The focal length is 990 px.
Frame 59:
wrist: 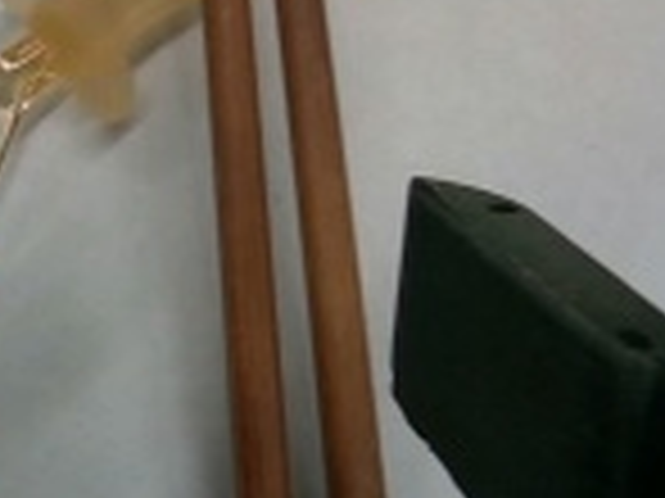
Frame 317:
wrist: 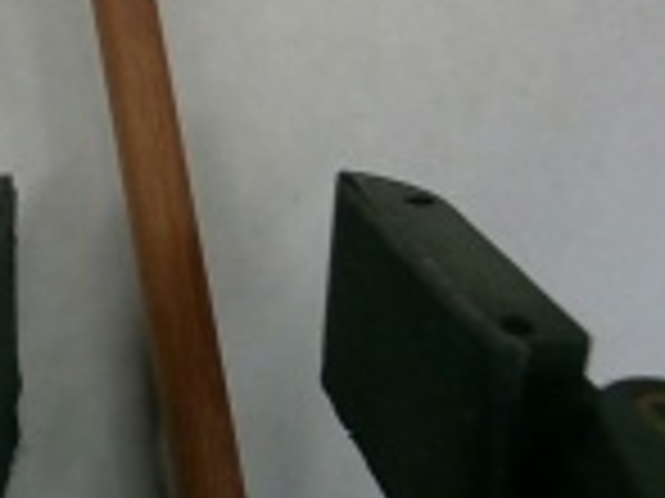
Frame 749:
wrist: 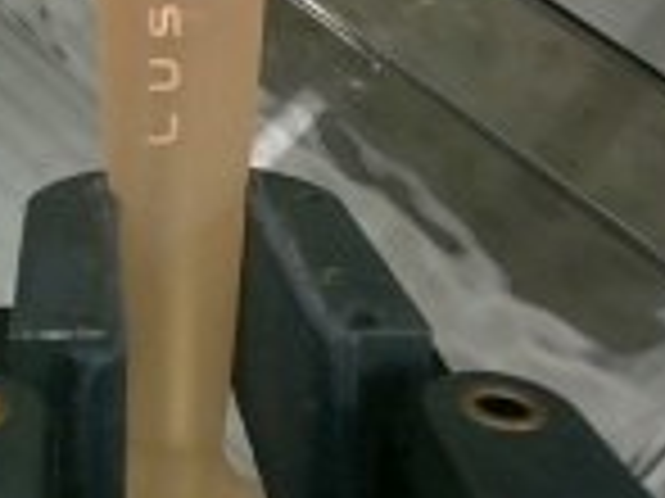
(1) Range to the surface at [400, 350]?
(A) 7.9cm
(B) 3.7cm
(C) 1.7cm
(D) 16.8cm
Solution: A
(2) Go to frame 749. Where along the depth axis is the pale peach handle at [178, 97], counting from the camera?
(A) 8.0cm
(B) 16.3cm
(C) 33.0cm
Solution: A
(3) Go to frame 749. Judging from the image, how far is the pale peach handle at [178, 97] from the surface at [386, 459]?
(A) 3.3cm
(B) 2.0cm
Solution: A
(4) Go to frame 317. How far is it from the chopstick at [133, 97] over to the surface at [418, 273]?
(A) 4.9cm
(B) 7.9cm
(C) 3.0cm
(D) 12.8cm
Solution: C
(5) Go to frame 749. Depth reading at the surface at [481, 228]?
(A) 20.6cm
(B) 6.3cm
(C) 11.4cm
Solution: A
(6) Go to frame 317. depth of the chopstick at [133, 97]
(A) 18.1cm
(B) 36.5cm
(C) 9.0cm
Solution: C
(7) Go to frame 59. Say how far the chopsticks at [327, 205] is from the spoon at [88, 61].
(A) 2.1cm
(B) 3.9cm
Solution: B
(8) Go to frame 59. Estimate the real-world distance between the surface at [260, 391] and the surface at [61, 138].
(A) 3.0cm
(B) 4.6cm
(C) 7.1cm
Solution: B
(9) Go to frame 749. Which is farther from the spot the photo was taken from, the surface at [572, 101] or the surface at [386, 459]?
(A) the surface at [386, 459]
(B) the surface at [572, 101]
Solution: B
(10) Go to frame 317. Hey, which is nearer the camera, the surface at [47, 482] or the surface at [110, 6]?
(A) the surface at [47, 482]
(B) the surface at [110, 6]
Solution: B
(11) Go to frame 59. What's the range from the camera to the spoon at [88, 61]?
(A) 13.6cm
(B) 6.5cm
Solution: A
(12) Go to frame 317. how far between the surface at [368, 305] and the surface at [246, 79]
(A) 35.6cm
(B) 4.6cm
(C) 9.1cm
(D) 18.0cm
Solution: B
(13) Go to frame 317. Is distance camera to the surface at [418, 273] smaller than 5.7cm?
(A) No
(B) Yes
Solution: A
